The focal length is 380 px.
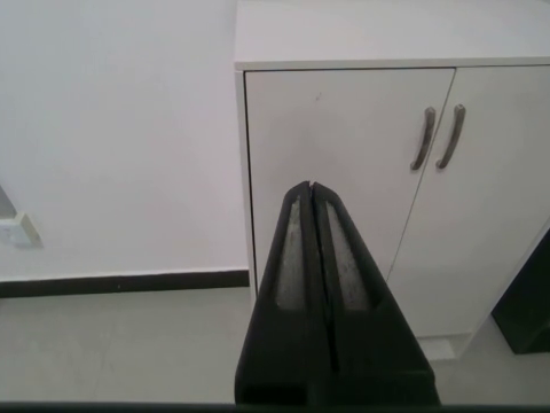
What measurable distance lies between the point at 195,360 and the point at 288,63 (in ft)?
2.604

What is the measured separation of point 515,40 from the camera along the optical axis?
1.527 ft

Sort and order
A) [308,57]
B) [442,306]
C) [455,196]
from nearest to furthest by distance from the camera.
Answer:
[308,57], [455,196], [442,306]

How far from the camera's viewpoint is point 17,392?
0.889 m

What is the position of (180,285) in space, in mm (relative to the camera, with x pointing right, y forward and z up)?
(-269, 1072, -222)

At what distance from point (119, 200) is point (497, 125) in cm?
75.9

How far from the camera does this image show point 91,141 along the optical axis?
0.768 meters

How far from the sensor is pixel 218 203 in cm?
89.5

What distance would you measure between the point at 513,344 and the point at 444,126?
73.9 centimetres

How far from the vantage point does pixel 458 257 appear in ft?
2.171

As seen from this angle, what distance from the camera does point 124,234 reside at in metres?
0.944

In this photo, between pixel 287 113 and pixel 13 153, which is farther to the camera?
pixel 13 153

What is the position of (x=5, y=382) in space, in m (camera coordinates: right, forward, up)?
(-0.654, 0.913, -0.427)

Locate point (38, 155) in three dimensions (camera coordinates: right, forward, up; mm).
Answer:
(-486, 780, 105)

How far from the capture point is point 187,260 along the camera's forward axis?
1025 millimetres

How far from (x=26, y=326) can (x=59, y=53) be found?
29.26 inches

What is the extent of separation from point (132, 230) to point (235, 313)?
35.2 cm

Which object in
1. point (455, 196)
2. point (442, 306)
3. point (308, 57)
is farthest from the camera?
point (442, 306)

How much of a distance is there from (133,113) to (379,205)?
494 millimetres

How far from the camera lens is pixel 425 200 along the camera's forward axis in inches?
22.18

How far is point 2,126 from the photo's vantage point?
73.4 cm

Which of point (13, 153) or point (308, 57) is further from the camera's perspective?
point (13, 153)
